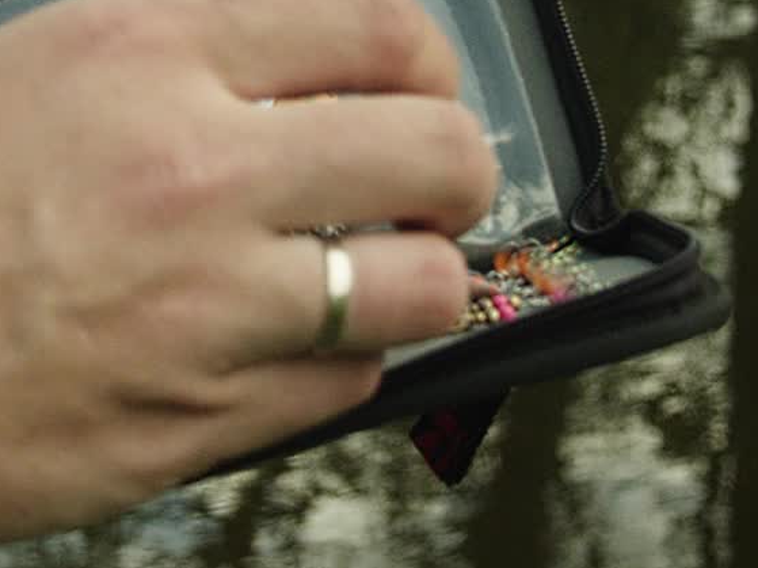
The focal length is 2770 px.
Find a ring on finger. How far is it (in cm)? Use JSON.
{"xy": [334, 294], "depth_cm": 47.6}
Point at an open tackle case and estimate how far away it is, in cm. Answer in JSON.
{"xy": [511, 88], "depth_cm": 60.8}
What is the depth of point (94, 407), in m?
0.480
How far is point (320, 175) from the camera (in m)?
0.473
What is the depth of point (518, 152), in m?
0.605
